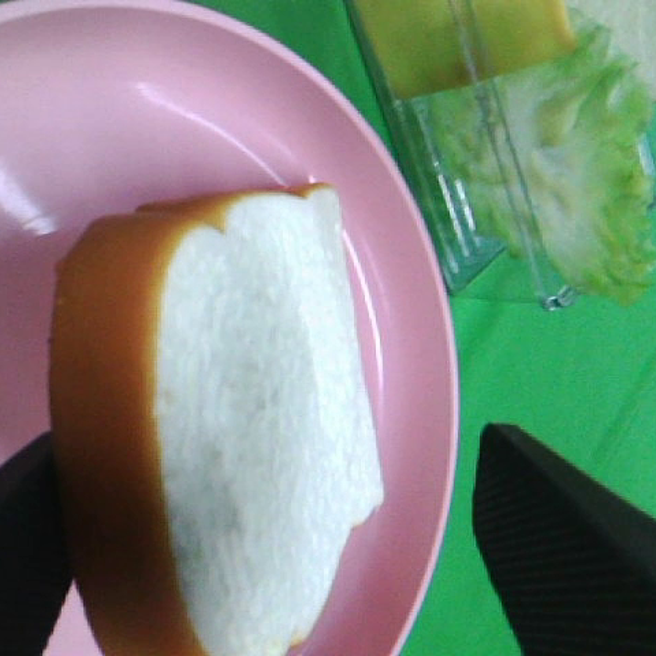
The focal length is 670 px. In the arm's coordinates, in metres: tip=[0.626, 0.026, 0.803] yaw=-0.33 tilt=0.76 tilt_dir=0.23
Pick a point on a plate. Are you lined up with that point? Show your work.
Plate: pixel (29, 119)
Going straight down, the gripper lands at: (102, 420)
Gap right in the picture: about -0.021 m
Gap up in the picture: about 0.073 m
Picture right, in the arm's axes = (cos(yaw), sin(yaw)) = (cos(-0.33), sin(-0.33)) = (0.946, -0.324)
Picture up, in the arm's axes = (-sin(yaw), cos(yaw)) = (0.324, 0.946)
Move = gap right * picture right + gap up * picture up = -0.021 * (0.946, -0.324) + 0.073 * (0.324, 0.946) = (0.004, 0.076) m
Goal = tip + move = (0.626, 0.026) + (0.004, 0.076) = (0.630, 0.102) m
Distance to move = sqrt(0.004^2 + 0.076^2) = 0.076 m
Lined up (within 0.02 m)? 0.076 >= 0.02, so no
